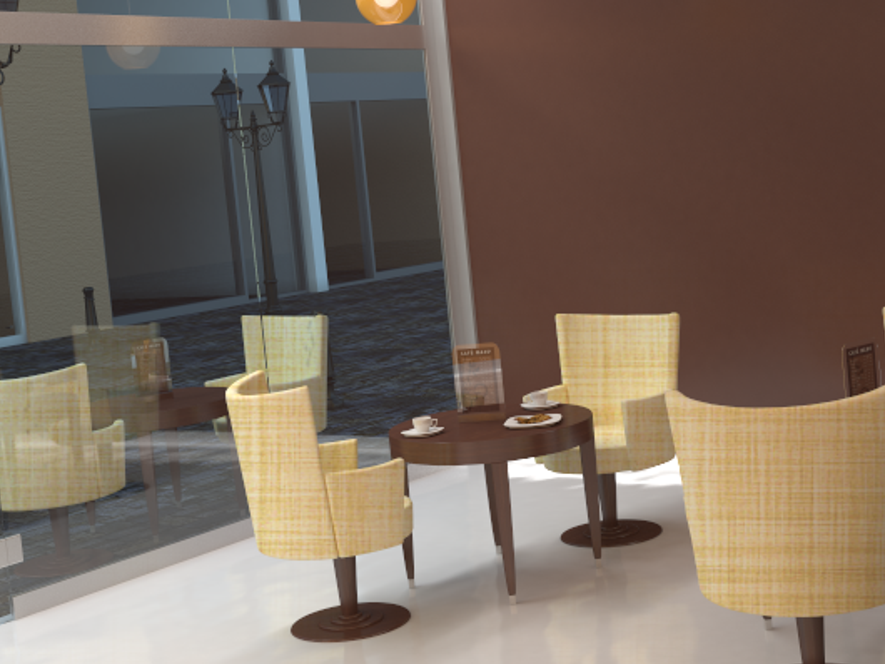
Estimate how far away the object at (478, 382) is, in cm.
634.4
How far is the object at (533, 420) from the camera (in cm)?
616.4
